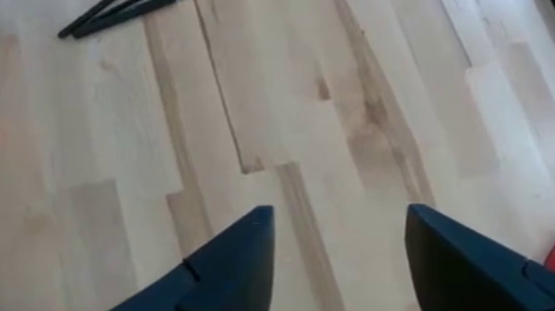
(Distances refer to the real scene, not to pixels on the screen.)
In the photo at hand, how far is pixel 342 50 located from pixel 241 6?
0.093m

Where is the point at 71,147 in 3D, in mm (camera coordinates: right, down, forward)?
(-143, -6, 323)

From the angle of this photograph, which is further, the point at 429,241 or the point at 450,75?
the point at 450,75

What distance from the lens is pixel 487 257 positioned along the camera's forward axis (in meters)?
0.076

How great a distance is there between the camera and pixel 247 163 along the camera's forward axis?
0.342 meters

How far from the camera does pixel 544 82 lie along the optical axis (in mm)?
414

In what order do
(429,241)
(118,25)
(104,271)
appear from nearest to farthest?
1. (429,241)
2. (104,271)
3. (118,25)

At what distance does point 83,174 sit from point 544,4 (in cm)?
46.0

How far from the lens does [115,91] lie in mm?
341

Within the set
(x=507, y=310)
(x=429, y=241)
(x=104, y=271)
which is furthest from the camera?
(x=104, y=271)

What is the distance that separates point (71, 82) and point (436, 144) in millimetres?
290

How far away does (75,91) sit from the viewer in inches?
13.21

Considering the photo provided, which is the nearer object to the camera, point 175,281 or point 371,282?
point 175,281

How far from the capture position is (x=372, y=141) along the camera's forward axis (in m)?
0.365

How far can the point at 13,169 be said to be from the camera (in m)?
0.313

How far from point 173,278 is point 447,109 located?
36.1 centimetres

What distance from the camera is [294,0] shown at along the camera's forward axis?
392mm

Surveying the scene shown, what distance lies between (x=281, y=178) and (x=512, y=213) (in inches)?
7.85

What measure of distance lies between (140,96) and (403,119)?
0.211 m

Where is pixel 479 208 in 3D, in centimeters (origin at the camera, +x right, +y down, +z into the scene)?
(16.8, 4.4, 36.4)

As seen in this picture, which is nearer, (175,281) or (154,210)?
(175,281)

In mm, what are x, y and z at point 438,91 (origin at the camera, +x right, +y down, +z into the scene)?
(143, -57, 390)

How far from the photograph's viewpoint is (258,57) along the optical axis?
1.212 ft
